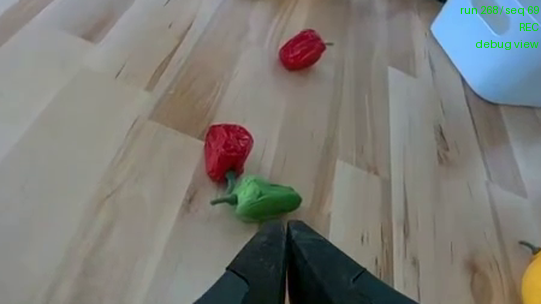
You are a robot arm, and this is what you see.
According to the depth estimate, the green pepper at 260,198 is 205 millimetres from the camera.
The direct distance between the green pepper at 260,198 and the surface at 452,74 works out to 307 millimetres.
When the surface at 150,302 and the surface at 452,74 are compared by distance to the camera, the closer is the surface at 150,302.
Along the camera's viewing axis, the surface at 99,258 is 175 millimetres out.
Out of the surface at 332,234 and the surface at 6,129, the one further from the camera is the surface at 332,234.
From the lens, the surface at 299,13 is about 379 millimetres away.
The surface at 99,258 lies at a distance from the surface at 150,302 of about 32 millimetres.
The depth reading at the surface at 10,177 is 181 millimetres.
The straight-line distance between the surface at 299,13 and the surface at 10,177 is 288 millimetres.
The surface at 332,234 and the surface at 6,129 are 189 millimetres apart.
